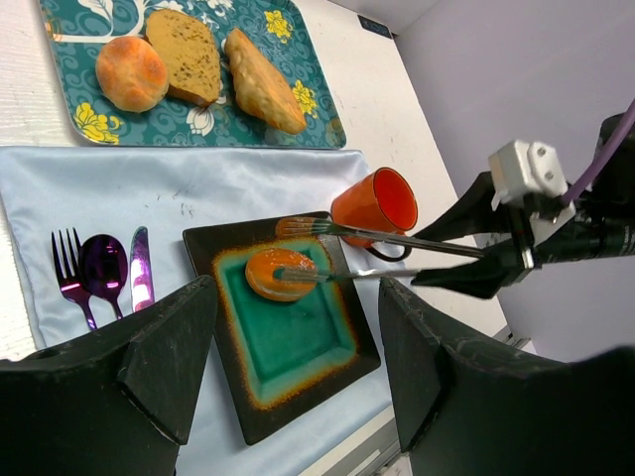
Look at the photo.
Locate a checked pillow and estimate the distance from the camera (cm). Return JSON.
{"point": null, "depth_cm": null}
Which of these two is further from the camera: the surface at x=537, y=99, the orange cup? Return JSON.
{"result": "surface at x=537, y=99"}
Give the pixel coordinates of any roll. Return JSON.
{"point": [260, 271]}
